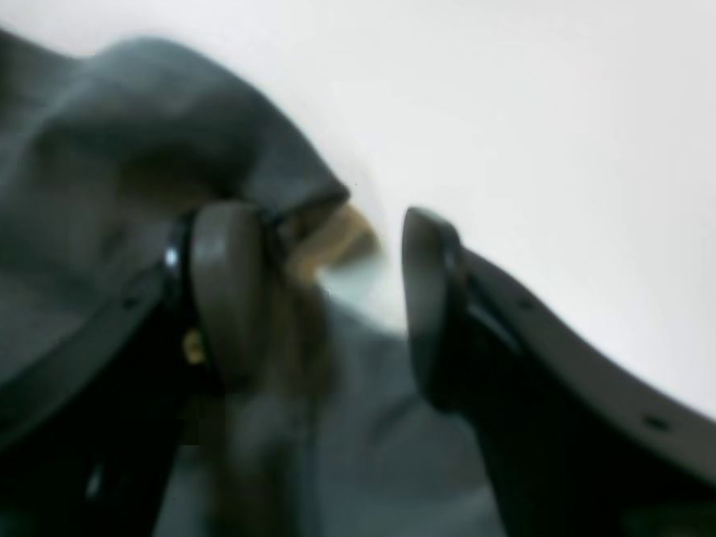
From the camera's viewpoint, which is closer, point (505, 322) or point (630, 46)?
point (505, 322)

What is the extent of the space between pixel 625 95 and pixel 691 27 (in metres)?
0.023

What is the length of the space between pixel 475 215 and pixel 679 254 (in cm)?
6.0

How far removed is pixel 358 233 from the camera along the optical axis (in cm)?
12.3

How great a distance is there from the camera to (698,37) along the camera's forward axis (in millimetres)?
122

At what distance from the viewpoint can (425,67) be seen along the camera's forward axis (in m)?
0.119

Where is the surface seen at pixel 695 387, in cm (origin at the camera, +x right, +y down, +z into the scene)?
(10.0, 3.6, 13.8)

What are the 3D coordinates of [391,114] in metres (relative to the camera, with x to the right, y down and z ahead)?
(0.009, -0.041, 0.120)

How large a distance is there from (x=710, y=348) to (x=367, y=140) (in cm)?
11.7

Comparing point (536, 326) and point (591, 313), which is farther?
point (591, 313)

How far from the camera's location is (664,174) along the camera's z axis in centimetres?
12.7

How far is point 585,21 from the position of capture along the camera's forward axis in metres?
0.119

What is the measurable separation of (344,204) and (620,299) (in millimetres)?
84

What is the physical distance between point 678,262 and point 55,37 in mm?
179

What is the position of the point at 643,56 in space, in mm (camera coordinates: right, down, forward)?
(75, -56, 122)

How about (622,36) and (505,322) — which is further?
(622,36)

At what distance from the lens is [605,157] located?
4.94 inches

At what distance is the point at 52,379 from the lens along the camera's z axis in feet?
0.195

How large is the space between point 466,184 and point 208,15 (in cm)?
8.2

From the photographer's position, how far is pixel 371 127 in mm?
120

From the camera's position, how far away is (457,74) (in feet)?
0.393
